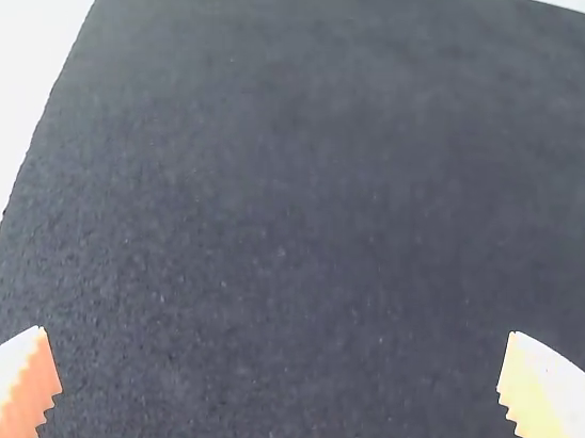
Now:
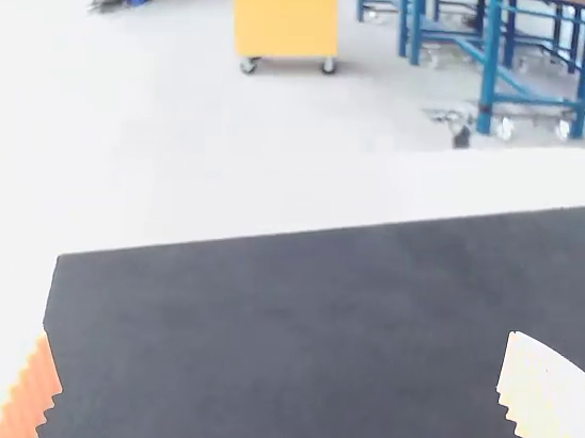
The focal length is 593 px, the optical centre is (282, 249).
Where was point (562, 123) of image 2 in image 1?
out of view
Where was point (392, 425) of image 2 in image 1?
[529, 193]
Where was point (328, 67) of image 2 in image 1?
out of view
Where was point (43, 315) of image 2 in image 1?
[78, 31]
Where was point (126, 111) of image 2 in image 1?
out of view
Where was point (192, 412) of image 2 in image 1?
[269, 138]
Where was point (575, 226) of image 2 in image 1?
out of view
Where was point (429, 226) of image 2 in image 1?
[542, 6]
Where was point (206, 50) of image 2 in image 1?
out of view
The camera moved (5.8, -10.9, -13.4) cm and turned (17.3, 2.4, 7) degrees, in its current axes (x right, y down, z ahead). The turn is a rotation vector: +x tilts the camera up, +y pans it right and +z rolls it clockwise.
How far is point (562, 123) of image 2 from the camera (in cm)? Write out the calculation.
Same point in image 1: out of view, so can't triangulate
Estimated depth ≈ 308.4 cm
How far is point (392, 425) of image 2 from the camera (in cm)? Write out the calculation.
Same point in image 1: (529, 193)
Lens distortion: too large to triangulate
Estimated depth ≈ 52.9 cm
